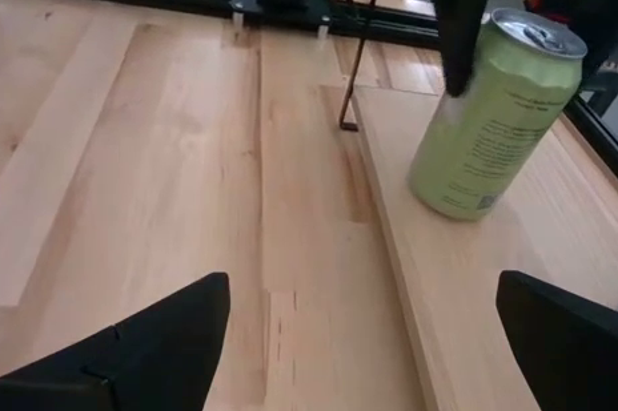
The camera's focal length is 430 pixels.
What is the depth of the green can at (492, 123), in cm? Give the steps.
Real size ~ 12.8 cm
Edges: (444, 214), (548, 21)
Apparent size = sqrt((548 - 444)**2 + (214 - 21)**2) = 219 px
Depth = focal length * real size / apparent size = 430 * 12.8 / 219 = 25.1 cm
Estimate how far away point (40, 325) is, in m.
0.236
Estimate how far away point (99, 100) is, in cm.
37.9
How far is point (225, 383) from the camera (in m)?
0.235
